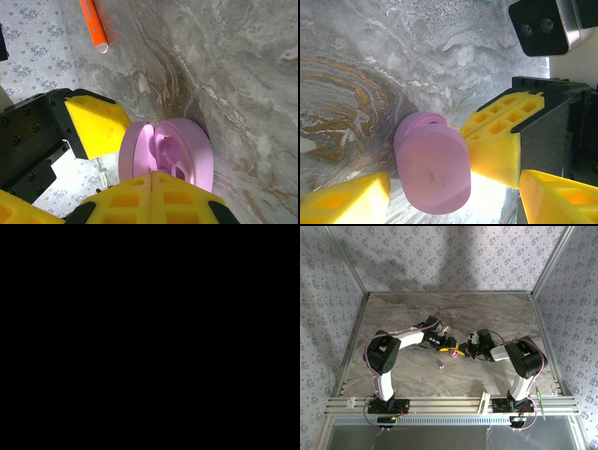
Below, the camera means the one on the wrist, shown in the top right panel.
Question: How far away does the pink oval charging case seen at [433, 168] sit from the point where this was shot? Round it.
Answer: 4 inches

Question: how long is the pink oval charging case seen at [433, 168]
Round it.
Answer: 2 inches

Question: Determine whether the pink oval charging case seen at [433, 168] is wider than 3 inches. Return a boolean.
Answer: false

